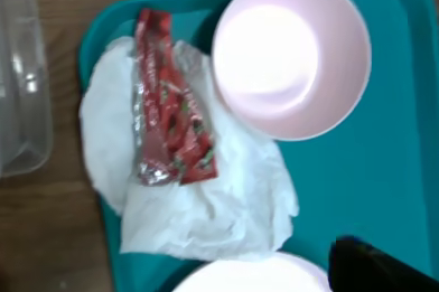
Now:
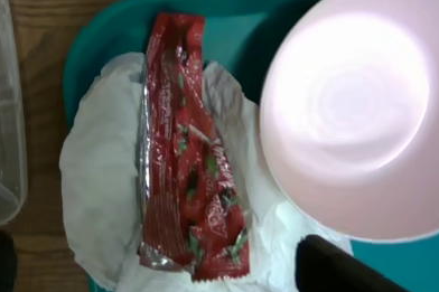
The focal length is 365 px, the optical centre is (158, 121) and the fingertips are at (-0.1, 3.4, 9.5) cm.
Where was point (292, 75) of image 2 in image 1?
[230, 47]
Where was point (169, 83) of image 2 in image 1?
[152, 54]
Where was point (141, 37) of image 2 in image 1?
[130, 27]
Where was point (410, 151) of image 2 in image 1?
[311, 93]
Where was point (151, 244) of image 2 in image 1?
[150, 165]
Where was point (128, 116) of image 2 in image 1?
[125, 79]
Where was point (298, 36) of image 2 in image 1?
[231, 20]
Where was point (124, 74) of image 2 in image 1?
[121, 50]
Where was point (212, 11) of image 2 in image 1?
[175, 9]
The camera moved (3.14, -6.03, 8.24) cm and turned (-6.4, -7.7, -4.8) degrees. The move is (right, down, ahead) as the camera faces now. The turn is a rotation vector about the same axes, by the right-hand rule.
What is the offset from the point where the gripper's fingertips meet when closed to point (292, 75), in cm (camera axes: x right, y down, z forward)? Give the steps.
In image 1: (230, 47)
Lens distortion: small
Without the rotation = (230, 47) rotated by (6.4, 7.7, 4.8) degrees = (294, 9)
Parallax in y = 9 − 75 = -66 px
Pixels from centre = 9 − 121 = -112 px
Depth = (focal length × move down − pixels from centre × move ahead) / parallax = (365 × (-6.03) − (-112) × 8.24) / (-66) = (-2200.95 − (-922.88)) / (-66) = -1278.07 / (-66) = 19.4 cm
Right of the camera = (x − centre x) × depth / focal length = (292 − 158) × 19.4 / 365 = 7.1 cm
Down from the camera = (y − centre y) × depth / focal length = (75 − 121) × 19.4 / 365 = -2.4 cm
Offset = (right, down, depth) − fingertips = (7.1, -2.4, 19.4) − (-0.1, 3.4, 9.5) = (7.2, -5.8, 9.9) cm
If I closed now, would that point be between the fingertips? no
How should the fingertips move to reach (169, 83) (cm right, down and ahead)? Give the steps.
In image 1: (152, 54)
Lens distortion: small
Without the rotation = (152, 54) rotated by (6.4, 7.7, 4.8) degrees = (209, 12)
Parallax in y = 12 − 83 = -71 px
Pixels from centre = 12 − 121 = -109 px
Depth = (focal length × move down − pixels from centre × move ahead) / parallax = (365 × (-6.03) − (-109) × 8.24) / (-71) = (-2200.95 − (-898.16)) / (-71) = -1302.79 / (-71) = 18.3 cm
Right of the camera = (x − centre x) × depth / focal length = (169 − 158) × 18.3 / 365 = 0.6 cm
Down from the camera = (y − centre y) × depth / focal length = (83 − 121) × 18.3 / 365 = -1.9 cm
Offset = (right, down, depth) − fingertips = (0.6, -1.9, 18.3) − (-0.1, 3.4, 9.5) = (0.7, -5.3, 8.8) cm
If I closed now, would that point be between the fingertips? no
